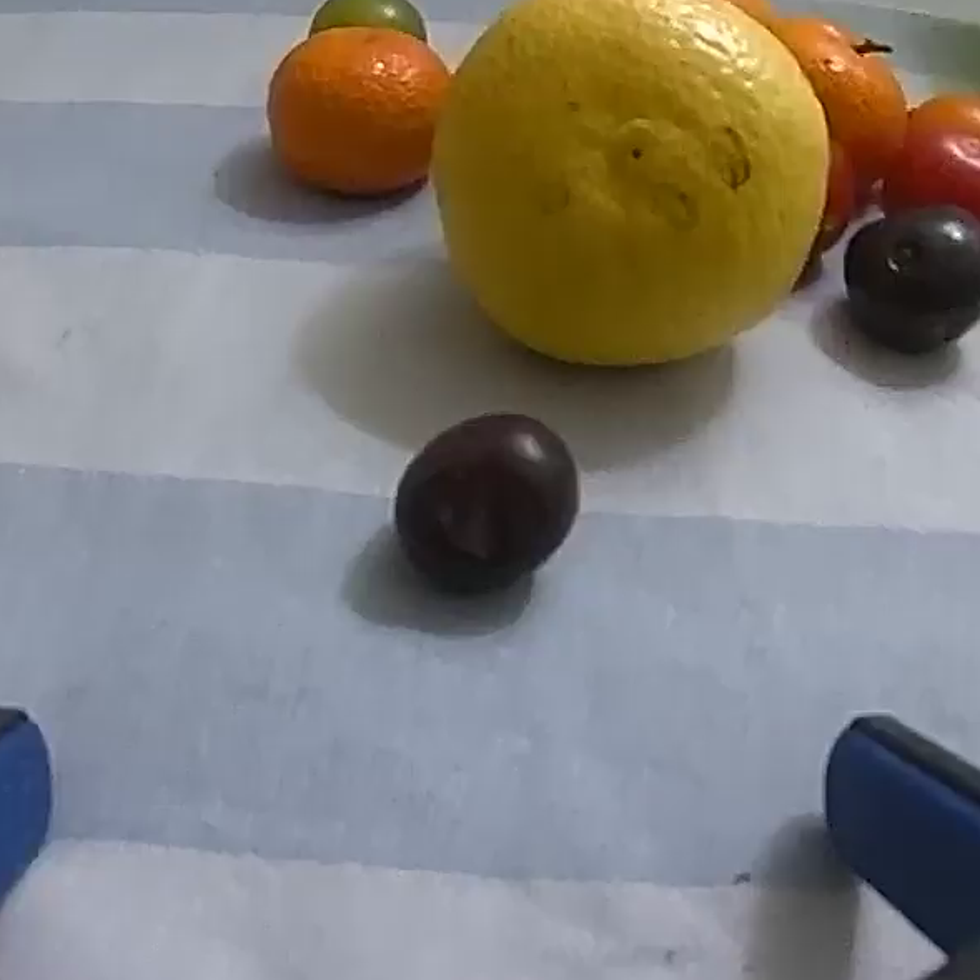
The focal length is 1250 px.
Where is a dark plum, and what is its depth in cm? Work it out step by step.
Position in the image: (493, 490)
Endpoints: (418, 571), (555, 433)
Size in pixels = √((555 − 418)² + (571 − 433)²) = 194 px
Physical size ≈ 2.6 cm
Depth = focal length × physical size / size in pixels = 1250 × 2.6 / 194 = 16.8 cm
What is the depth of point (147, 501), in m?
0.184
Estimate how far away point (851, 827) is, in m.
0.131
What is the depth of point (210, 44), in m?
0.304
